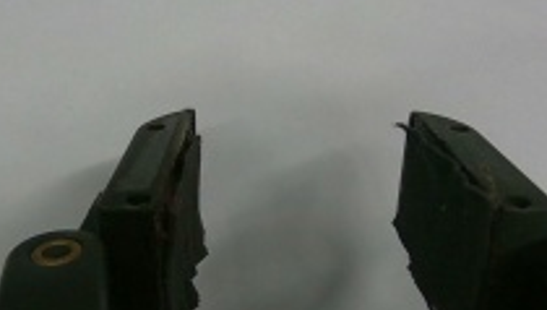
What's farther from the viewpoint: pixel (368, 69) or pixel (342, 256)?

pixel (368, 69)

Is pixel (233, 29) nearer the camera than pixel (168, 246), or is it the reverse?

pixel (168, 246)

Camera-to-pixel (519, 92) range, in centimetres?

17.3 cm

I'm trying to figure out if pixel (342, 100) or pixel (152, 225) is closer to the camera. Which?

pixel (152, 225)

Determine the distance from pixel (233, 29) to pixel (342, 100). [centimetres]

3.9 cm

